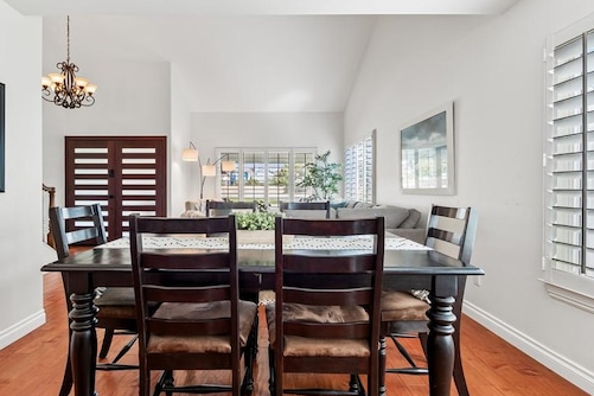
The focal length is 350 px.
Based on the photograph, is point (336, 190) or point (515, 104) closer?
point (515, 104)

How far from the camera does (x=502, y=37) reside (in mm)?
2673

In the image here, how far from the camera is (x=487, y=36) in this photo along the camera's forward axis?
2.83 m

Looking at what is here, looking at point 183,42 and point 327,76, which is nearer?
point 183,42

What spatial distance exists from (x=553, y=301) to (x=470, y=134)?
4.71 ft

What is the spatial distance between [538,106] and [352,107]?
4.85 metres

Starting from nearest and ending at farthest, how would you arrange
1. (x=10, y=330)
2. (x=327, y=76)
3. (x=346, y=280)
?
(x=346, y=280) → (x=10, y=330) → (x=327, y=76)

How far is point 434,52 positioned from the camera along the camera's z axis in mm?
3701

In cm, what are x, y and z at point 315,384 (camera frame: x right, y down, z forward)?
(10, 103, 200)

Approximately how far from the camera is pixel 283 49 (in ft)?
19.6

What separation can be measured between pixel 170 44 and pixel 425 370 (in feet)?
18.7

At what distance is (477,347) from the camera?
255 cm

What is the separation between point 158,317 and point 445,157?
9.68 feet

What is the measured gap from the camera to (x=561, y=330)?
2.22 meters

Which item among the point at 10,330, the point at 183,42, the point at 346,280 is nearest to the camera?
the point at 346,280

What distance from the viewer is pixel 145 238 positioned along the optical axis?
2.25m

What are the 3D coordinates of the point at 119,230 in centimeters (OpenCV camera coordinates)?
(-311, 56, 585)

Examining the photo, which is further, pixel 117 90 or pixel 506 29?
pixel 117 90

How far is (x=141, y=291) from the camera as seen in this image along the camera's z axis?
1.37 m

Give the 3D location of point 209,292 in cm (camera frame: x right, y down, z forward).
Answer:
(-35, 37, 137)

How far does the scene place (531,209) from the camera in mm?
2440

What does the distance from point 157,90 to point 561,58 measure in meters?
5.53

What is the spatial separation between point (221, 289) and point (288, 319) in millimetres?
379
